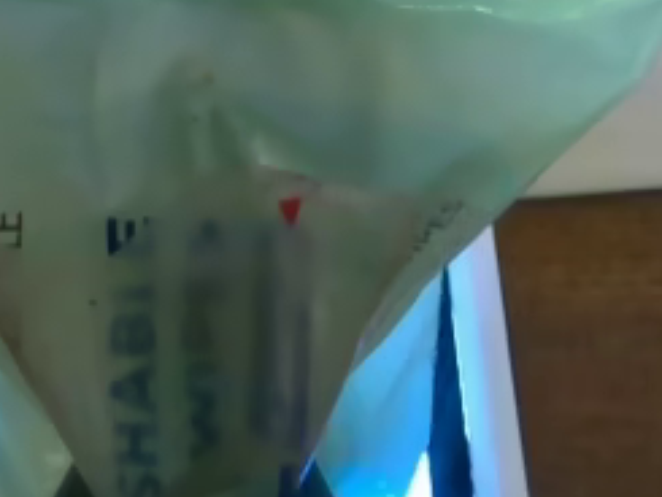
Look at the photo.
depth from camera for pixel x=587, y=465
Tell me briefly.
The camera is 212 mm from pixel x=587, y=465.
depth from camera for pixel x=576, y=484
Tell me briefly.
The camera is 210 mm from pixel x=576, y=484.
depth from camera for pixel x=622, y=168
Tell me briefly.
The camera is 242 mm from pixel x=622, y=168.
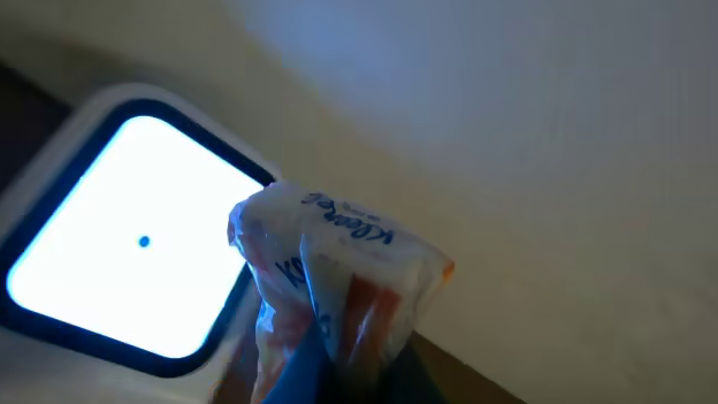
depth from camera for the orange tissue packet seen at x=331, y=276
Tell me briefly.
The camera is 76 mm from the orange tissue packet seen at x=331, y=276.
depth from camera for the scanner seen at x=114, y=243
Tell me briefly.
The camera is 127 mm from the scanner seen at x=114, y=243.
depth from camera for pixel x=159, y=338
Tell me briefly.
The camera is 130 mm from pixel x=159, y=338.
